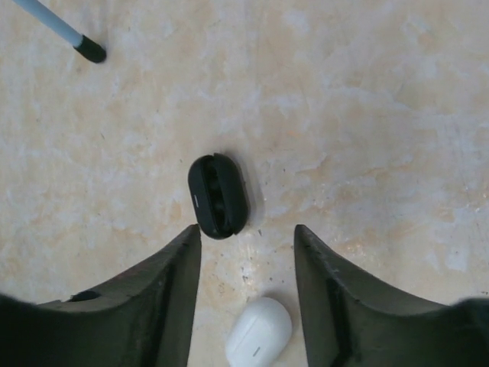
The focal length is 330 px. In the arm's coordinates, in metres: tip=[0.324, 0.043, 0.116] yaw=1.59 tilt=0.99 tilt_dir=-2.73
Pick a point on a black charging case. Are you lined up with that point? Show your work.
Black charging case: pixel (219, 199)
Going straight down, the gripper lands at: (320, 216)
Offset right in the image ≈ -0.073 m
Offset up in the image ≈ 0.012 m
Image right, in the arm's axes = (cos(yaw), sin(yaw)) = (cos(1.59), sin(1.59)) = (-0.019, 1.000)
Image up, in the arm's axes = (-sin(yaw), cos(yaw)) = (-1.000, -0.019)
Move = offset right * image right + offset up * image up = -0.073 * (-0.019, 1.000) + 0.012 * (-1.000, -0.019) = (-0.011, -0.073) m
Goal = tip + move = (0.324, 0.043) + (-0.011, -0.073) = (0.313, -0.030) m
Length of the move = sqrt((-0.011)^2 + (-0.073)^2) = 0.074 m
Lined up (within 0.02 m)? 0.074 >= 0.02, so no
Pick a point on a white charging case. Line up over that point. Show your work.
White charging case: pixel (262, 330)
Going straight down, the gripper lands at: (320, 216)
Offset right in the image ≈ -0.038 m
Offset up in the image ≈ -0.082 m
Image right, in the arm's axes = (cos(yaw), sin(yaw)) = (cos(1.59), sin(1.59)) = (-0.019, 1.000)
Image up, in the arm's axes = (-sin(yaw), cos(yaw)) = (-1.000, -0.019)
Move = offset right * image right + offset up * image up = -0.038 * (-0.019, 1.000) + (-0.082) * (-1.000, -0.019) = (0.083, -0.036) m
Goal = tip + move = (0.324, 0.043) + (0.083, -0.036) = (0.407, 0.007) m
Length of the move = sqrt(0.083^2 + (-0.036)^2) = 0.090 m
Lined up to begin with (within 0.02 m)? 0.090 >= 0.02, so no
